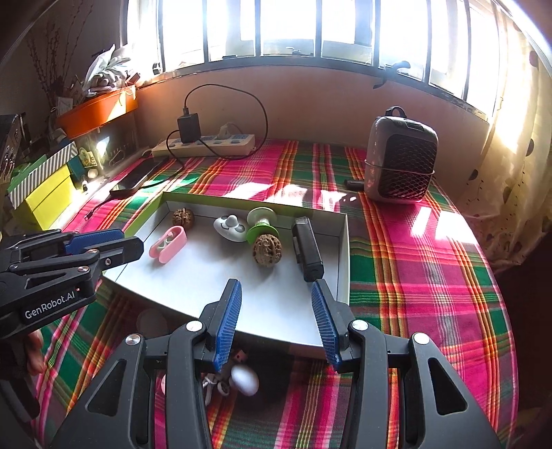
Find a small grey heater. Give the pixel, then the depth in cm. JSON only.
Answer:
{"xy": [400, 162], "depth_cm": 24.4}

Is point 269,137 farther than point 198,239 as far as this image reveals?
Yes

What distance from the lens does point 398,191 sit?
27.2 centimetres

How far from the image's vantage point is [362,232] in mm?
252

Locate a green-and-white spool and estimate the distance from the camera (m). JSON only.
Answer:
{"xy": [261, 223], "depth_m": 0.224}

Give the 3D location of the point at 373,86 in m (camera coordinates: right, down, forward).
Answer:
(0.227, -0.332, 0.363)

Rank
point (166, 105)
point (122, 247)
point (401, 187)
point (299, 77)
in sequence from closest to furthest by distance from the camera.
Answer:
1. point (122, 247)
2. point (401, 187)
3. point (299, 77)
4. point (166, 105)

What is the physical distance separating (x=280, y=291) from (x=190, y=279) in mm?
91

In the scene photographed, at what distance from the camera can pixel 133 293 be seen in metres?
0.15

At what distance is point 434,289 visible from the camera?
0.604 ft

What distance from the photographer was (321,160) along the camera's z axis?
1.355 ft

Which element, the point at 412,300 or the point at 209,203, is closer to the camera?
the point at 412,300

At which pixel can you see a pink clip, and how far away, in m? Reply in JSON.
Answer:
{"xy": [168, 244], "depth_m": 0.212}

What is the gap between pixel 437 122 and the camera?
0.37 metres

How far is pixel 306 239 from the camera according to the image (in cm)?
20.4

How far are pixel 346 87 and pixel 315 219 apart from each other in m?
0.37

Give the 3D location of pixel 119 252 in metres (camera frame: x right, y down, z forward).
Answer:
(-0.108, 0.014, 0.119)

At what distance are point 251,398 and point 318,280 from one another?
0.352ft

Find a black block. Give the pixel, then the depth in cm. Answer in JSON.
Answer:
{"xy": [307, 250], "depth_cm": 19.5}

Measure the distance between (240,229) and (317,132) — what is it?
37.7cm

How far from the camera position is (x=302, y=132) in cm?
48.6
